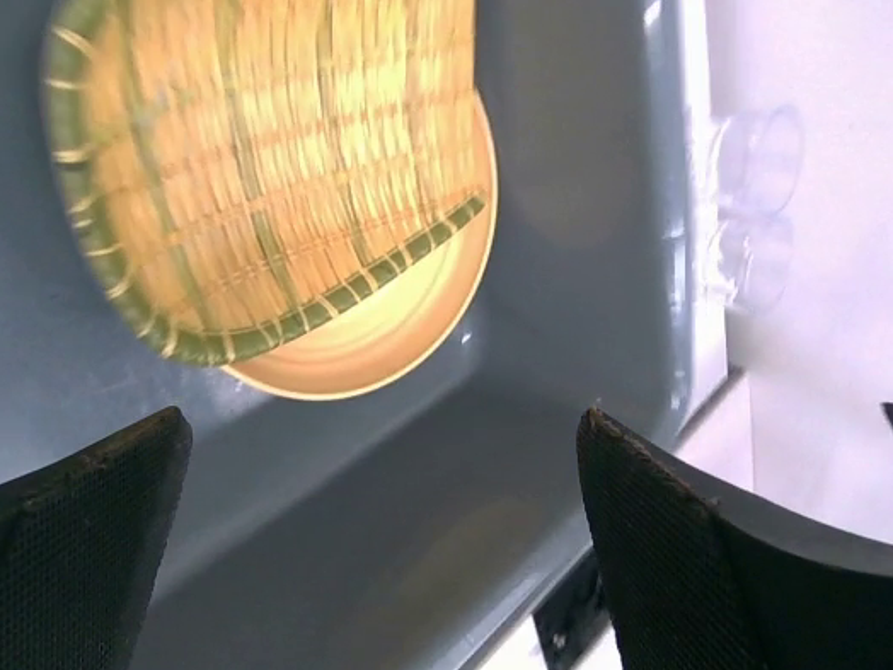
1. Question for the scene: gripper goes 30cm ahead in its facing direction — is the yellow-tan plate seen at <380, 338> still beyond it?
No.
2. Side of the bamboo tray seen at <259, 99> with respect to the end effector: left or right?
left
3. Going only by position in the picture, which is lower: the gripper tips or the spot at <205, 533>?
The spot at <205, 533>.
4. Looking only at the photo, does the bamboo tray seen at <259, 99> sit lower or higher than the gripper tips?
Higher.
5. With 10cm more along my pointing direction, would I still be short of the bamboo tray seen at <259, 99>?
Yes.
